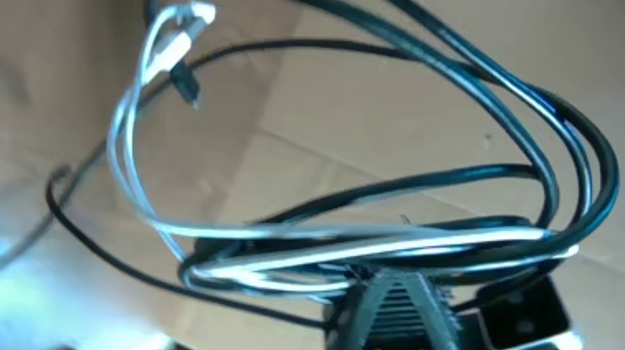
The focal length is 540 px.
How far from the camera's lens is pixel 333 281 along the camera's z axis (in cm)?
25.3

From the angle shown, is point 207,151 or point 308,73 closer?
point 207,151

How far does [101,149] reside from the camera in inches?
19.48

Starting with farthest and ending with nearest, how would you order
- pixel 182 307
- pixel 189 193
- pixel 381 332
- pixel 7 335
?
pixel 182 307 → pixel 189 193 → pixel 7 335 → pixel 381 332

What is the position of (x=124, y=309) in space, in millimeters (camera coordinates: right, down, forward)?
(-253, 181, 693)

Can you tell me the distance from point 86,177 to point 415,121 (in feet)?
1.846

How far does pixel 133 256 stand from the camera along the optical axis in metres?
0.654

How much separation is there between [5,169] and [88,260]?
0.639ft

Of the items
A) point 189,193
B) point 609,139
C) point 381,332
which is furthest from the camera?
point 609,139

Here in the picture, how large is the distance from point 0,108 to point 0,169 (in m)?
0.048

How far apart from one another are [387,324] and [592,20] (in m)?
0.782

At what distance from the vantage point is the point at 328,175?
91.2 cm

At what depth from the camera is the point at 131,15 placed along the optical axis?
460 millimetres

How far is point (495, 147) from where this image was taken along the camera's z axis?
0.876 metres

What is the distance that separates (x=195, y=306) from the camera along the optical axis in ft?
3.051

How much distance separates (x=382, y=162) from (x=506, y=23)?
286 mm

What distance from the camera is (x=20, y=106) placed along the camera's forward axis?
37.0 cm

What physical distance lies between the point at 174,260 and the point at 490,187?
50.8cm

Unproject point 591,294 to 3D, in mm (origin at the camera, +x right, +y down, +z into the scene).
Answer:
(421, 183, 837)

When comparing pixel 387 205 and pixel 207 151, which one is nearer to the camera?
pixel 207 151

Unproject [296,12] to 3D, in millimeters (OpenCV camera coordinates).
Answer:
(-28, -267, 904)

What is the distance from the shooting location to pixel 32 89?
375 mm

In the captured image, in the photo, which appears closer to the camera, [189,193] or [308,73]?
[189,193]
